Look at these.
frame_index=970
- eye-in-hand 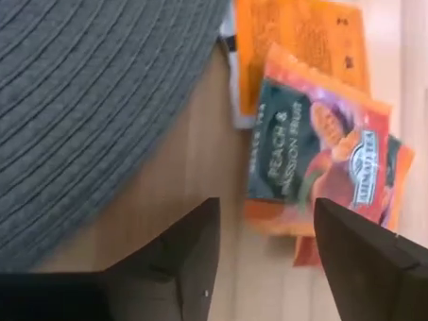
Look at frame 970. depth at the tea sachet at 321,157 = 0.118 meters
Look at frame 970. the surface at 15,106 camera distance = 0.090 meters
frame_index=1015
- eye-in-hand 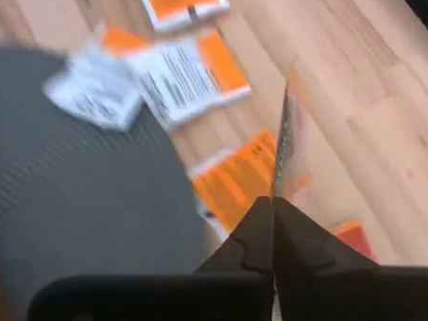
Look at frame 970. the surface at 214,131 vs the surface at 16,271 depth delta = 0.026 meters
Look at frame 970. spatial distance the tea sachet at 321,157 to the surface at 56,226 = 0.093 meters
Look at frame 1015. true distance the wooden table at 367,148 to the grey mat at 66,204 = 0.226 meters
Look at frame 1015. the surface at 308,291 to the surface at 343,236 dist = 0.164 meters
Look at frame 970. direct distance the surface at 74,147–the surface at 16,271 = 0.037 meters
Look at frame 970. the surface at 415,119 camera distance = 0.160 meters
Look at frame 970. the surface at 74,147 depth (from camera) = 0.095 meters
